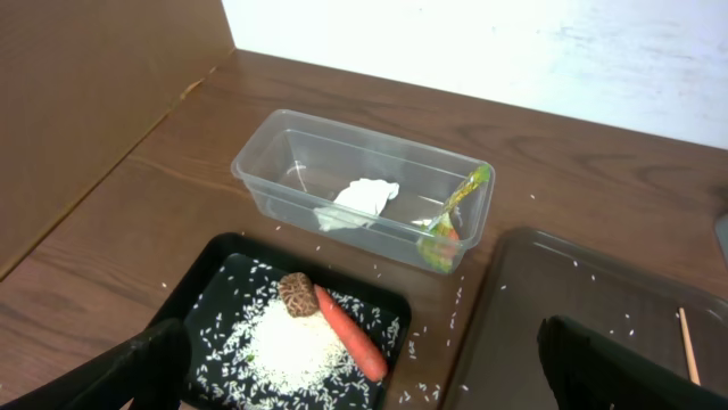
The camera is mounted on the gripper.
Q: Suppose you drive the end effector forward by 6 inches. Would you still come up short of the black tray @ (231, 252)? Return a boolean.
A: True
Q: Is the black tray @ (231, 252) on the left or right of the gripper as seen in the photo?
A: left
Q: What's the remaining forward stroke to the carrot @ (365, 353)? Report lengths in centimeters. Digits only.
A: 21.6
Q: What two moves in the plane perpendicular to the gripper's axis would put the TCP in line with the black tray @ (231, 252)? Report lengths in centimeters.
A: left 18.1 and down 20.1
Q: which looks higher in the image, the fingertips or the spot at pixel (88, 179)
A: The spot at pixel (88, 179)
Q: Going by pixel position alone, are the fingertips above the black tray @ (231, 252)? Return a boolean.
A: False
